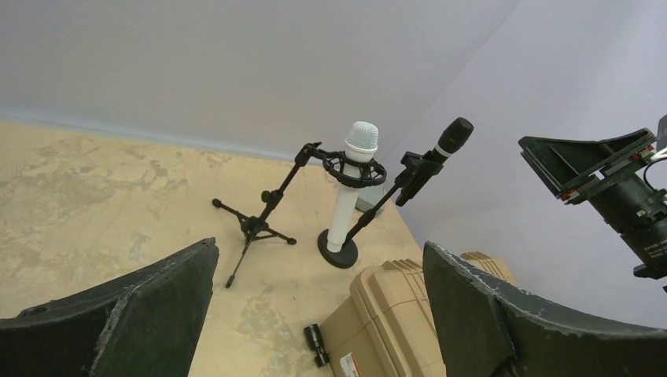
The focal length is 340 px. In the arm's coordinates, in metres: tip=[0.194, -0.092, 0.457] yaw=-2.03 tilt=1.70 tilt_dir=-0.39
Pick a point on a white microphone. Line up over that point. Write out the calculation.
White microphone: pixel (362, 137)
Going straight down, the gripper lands: below the picture
Gap right in the picture ≈ 0.109 m
Gap up in the picture ≈ 0.327 m
Picture right, in the arm's axes = (cos(yaw), sin(yaw)) = (cos(-2.03), sin(-2.03)) = (-0.443, -0.896)
Picture up, in the arm's axes = (-sin(yaw), cos(yaw)) = (0.896, -0.443)
Move = gap right × picture right + gap up × picture up = 0.109 × (-0.443, -0.896) + 0.327 × (0.896, -0.443) = (0.245, -0.243) m
Target = tip + move = (0.194, -0.092) + (0.245, -0.243) = (0.439, -0.335) m
Length of the move = √(0.245² + (-0.243)²) = 0.345 m
Already lined up (within 0.02 m)? 0.345 ≥ 0.02, so no
